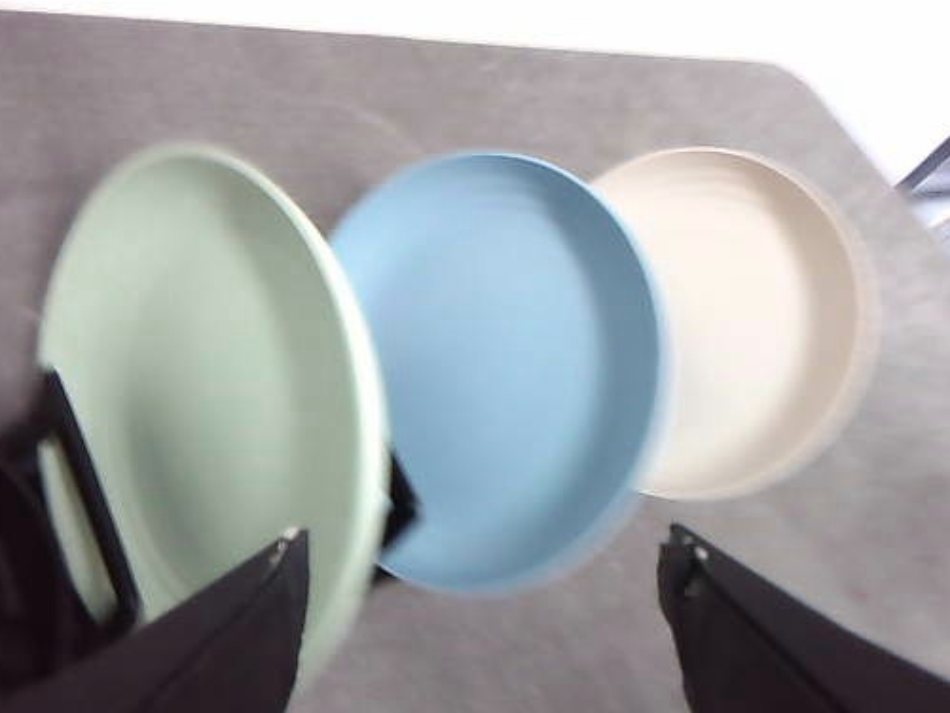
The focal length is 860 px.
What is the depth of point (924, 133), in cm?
133.4
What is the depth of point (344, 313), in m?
0.272
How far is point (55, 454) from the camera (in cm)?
36.7
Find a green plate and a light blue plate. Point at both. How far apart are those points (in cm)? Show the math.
Green plate: at (203, 338), depth: about 33.7 cm
Light blue plate: at (499, 281), depth: about 41.2 cm
Difference across the image: about 12.1 cm
Depth difference = 41.2 - 33.7 = 7.5 cm
Total distance = sqrt(difference across the image^2 + depth difference^2) = sqrt(12.1^2 + 7.5^2) = 14.2 cm
